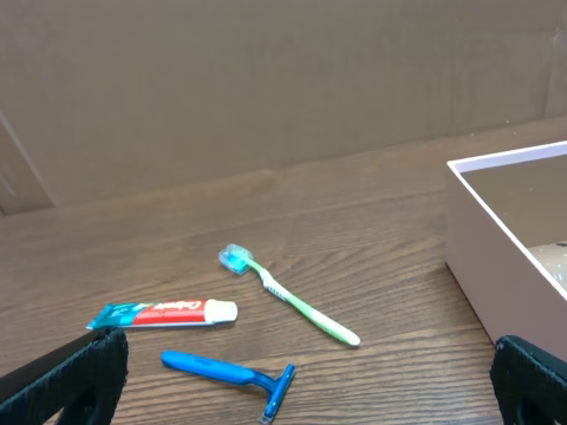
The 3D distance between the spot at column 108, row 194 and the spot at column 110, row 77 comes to 20 centimeters.
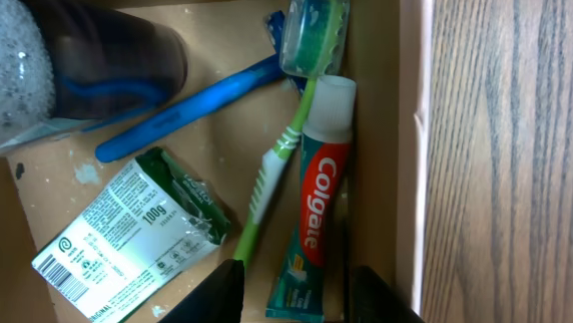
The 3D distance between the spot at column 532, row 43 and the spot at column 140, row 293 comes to 22 centimeters.
